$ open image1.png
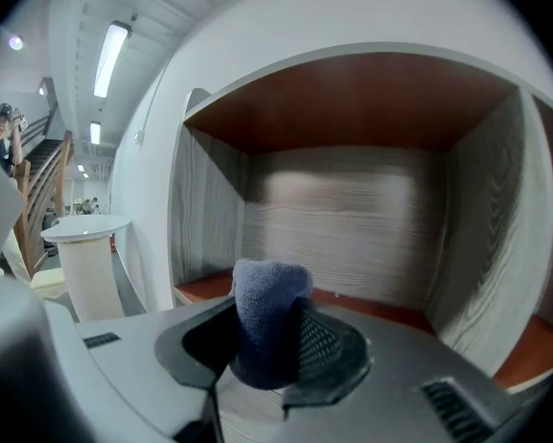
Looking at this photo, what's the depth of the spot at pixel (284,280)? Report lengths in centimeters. Looks like 7.9cm.
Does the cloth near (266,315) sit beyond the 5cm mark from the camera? yes
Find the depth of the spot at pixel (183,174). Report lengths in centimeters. 15.2cm or so.
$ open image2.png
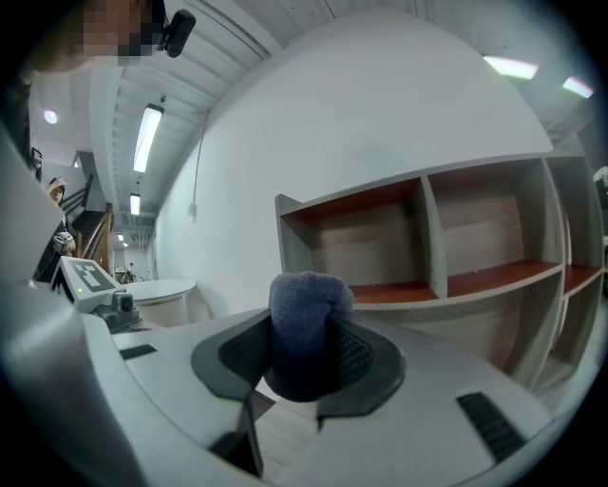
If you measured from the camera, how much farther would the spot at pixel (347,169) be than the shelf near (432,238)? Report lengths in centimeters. 19.9cm behind.
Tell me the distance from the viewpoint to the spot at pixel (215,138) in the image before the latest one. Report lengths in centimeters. 18.2cm, roughly.
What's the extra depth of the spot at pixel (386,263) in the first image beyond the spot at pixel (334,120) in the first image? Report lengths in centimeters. Roughly 2.8cm farther from the camera.
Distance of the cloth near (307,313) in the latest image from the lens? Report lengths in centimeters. Maybe 8.3cm.
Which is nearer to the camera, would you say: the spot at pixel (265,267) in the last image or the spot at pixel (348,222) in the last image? The spot at pixel (348,222) in the last image is closest.
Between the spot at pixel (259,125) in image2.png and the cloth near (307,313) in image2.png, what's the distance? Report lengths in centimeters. Roughly 88.3cm in a straight line.
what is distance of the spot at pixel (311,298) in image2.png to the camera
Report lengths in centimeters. Depth: 8.5cm.
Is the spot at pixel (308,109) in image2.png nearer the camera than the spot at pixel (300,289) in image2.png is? no
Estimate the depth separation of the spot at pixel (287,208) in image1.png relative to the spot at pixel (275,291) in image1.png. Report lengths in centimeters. Something like 14.6cm.
